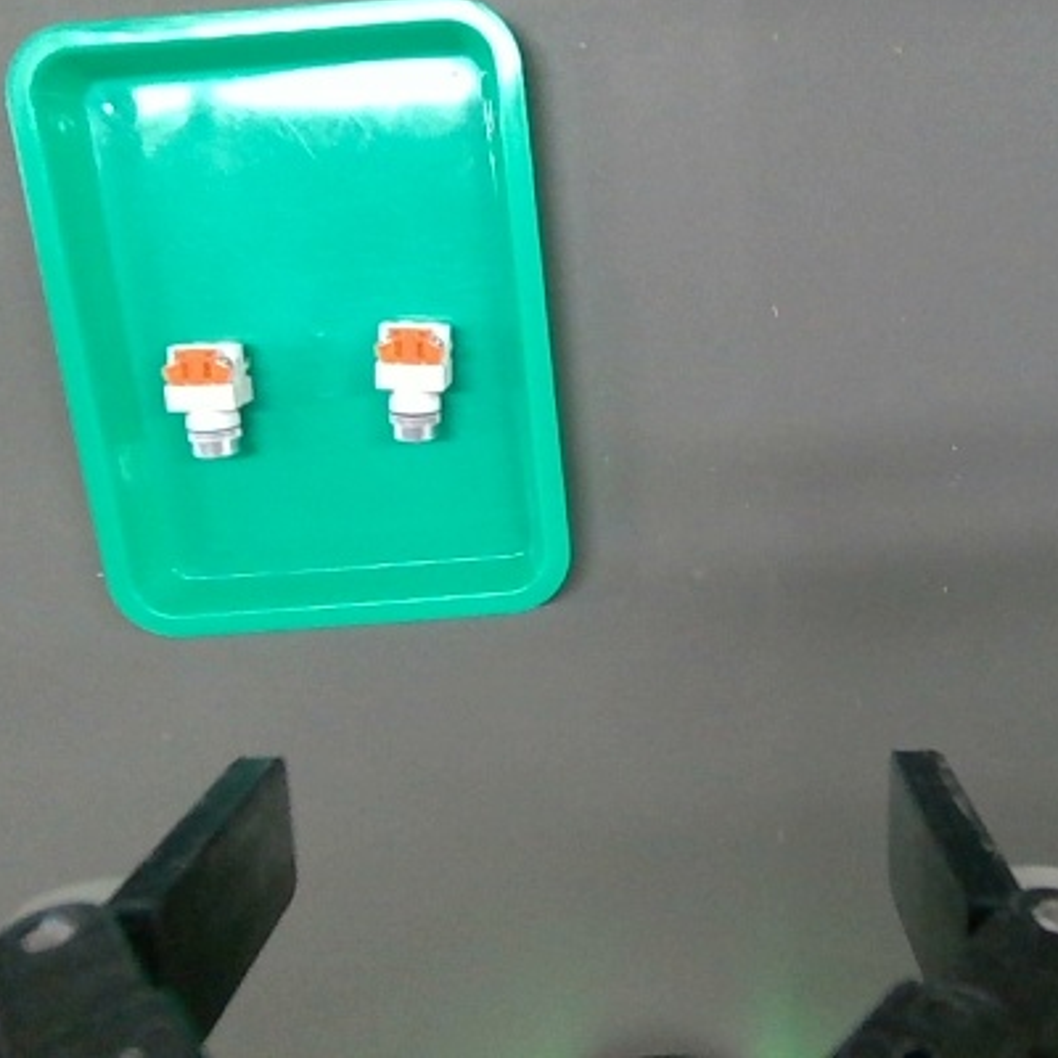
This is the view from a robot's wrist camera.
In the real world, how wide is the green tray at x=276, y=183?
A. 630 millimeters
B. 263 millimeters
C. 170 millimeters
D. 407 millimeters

B

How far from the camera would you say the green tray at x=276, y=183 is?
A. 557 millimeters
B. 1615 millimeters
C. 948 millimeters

A

